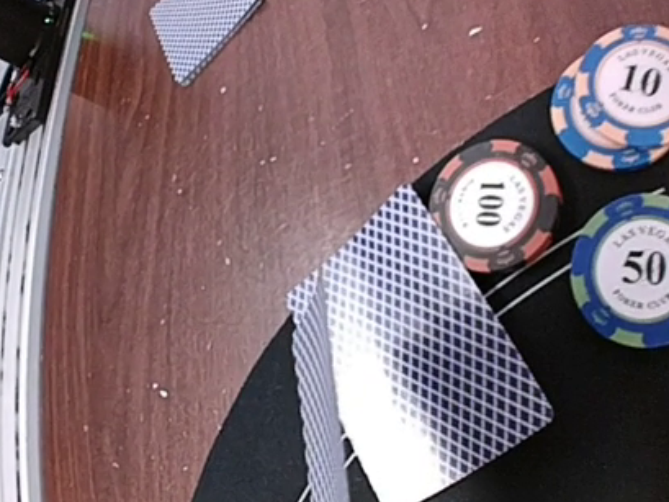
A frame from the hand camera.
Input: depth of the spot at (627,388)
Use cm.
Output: 12.6 cm
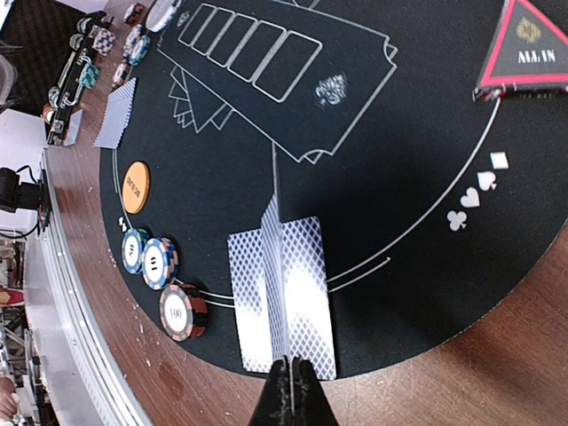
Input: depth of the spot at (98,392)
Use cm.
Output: 30.6 cm
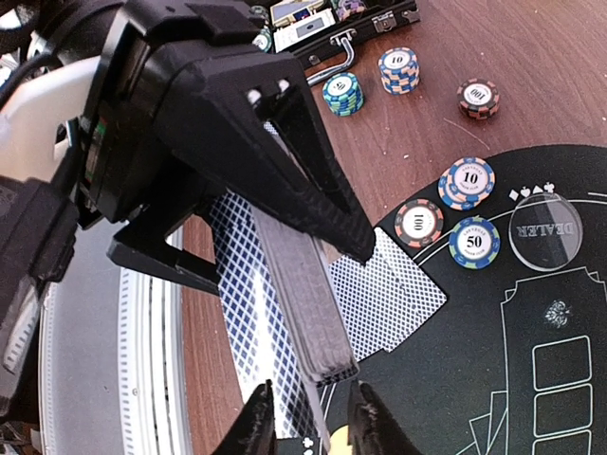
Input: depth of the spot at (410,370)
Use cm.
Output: 21.7 cm
